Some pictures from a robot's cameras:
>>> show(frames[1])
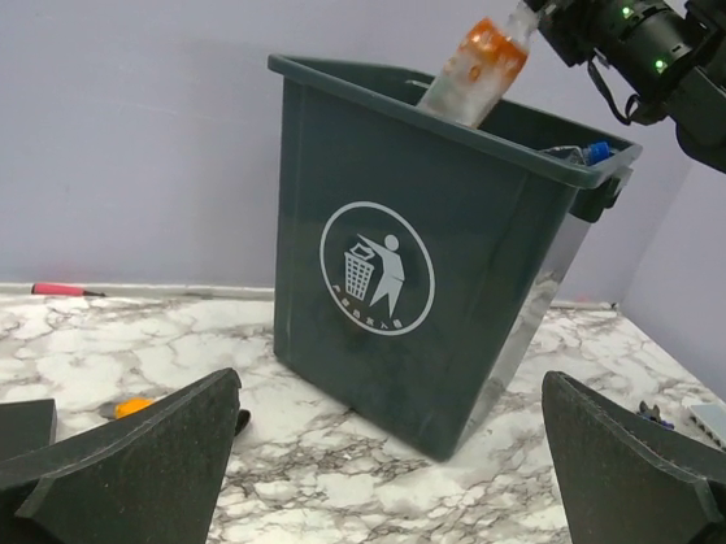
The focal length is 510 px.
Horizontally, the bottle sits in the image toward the right.
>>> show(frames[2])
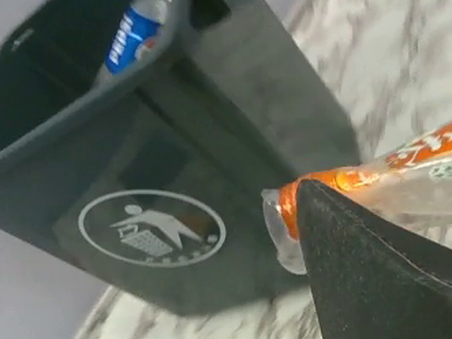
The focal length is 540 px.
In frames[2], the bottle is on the left.
